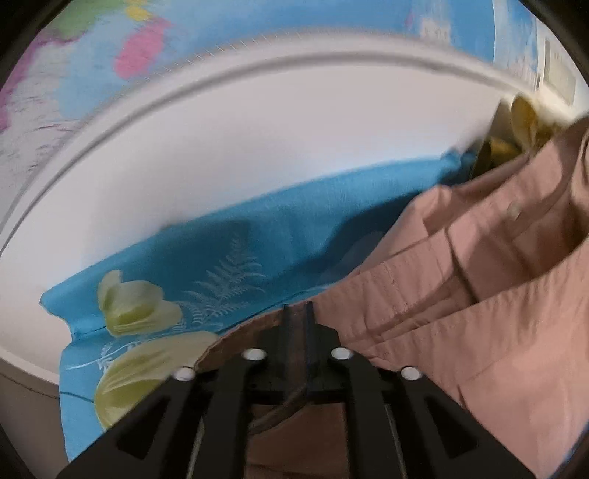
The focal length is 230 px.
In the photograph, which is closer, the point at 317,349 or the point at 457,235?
the point at 317,349

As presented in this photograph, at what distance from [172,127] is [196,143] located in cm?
2.1

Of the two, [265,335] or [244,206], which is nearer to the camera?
[265,335]

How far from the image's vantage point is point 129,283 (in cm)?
19.2

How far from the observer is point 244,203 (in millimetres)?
177

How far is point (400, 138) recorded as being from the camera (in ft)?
0.535

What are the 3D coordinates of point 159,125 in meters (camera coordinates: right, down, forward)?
(-0.089, -0.085, 0.114)

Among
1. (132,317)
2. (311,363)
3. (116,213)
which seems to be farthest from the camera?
(132,317)

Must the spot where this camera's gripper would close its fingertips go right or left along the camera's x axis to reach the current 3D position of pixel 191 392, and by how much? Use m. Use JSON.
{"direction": "left", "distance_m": 0.034}

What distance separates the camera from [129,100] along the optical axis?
91 mm

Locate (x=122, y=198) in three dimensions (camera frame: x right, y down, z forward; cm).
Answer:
(-14.0, -4.6, 14.3)

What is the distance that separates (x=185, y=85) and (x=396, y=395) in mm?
188

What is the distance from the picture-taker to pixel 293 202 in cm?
18.0

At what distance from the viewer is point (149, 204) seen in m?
0.157

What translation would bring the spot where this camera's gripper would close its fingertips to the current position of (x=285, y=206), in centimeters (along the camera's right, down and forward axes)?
(-0.7, -7.3, 4.9)

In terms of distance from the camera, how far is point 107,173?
121 millimetres

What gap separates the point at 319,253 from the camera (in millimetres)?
211

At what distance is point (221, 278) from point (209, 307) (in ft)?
0.100

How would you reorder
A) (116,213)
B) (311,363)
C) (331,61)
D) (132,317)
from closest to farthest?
(311,363), (331,61), (116,213), (132,317)

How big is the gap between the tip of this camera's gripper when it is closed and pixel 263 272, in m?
0.087

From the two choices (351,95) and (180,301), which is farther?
(180,301)

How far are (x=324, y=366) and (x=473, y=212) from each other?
5.85 inches

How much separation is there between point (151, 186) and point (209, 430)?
169 mm

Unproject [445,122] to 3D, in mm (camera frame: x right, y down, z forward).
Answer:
(143, -125, 153)

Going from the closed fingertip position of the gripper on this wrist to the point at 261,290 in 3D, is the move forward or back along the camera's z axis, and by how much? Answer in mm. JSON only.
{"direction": "forward", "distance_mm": 87}

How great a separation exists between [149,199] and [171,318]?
0.385 feet

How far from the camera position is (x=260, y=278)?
0.214 metres
